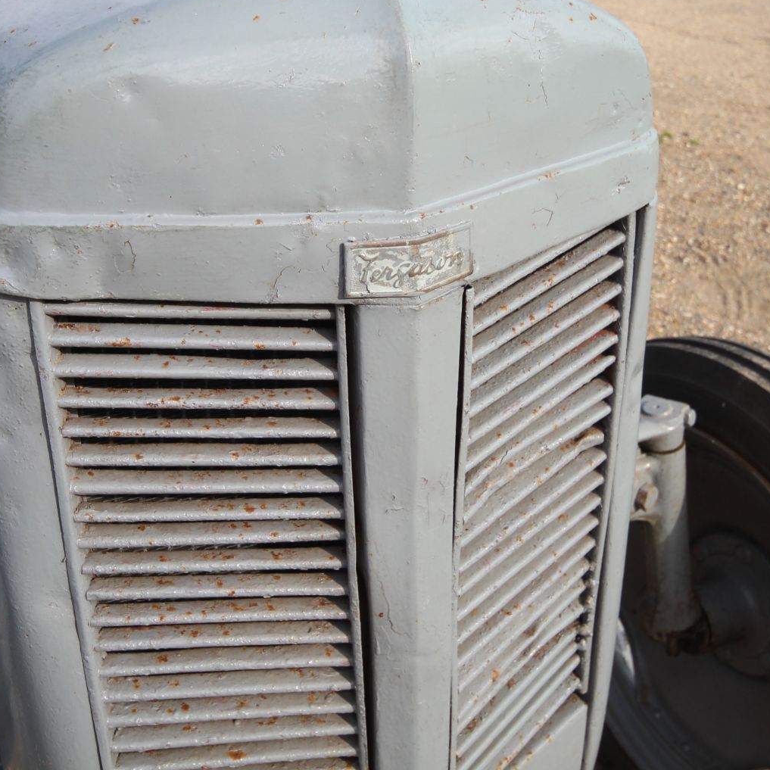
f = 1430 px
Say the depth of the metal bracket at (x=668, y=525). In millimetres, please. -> 1273 mm
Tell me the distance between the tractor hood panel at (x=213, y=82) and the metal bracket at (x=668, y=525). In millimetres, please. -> 561 mm
